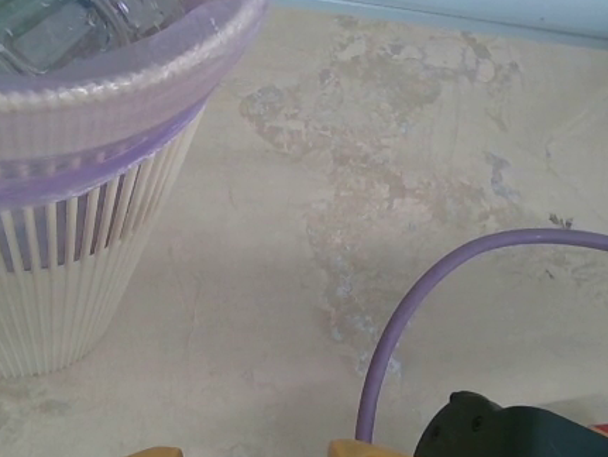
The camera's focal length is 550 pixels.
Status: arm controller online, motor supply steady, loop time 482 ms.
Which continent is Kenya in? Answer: Kenya is in Africa.
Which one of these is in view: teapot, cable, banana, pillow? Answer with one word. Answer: Cable
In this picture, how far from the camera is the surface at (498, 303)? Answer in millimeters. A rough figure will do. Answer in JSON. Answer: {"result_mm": 527}
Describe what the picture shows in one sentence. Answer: A pale slatted bin with a purple liner and clear plastic inside stands on a worn beige surface, with a curved purple cable, a black object and orange-yellow gripper tips near the bottom edge.
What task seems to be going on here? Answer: It may be throwing rubbish away, since a lined bin with clear plastic in it is close by, but no object is clearly being held.
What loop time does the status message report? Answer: 482 ms
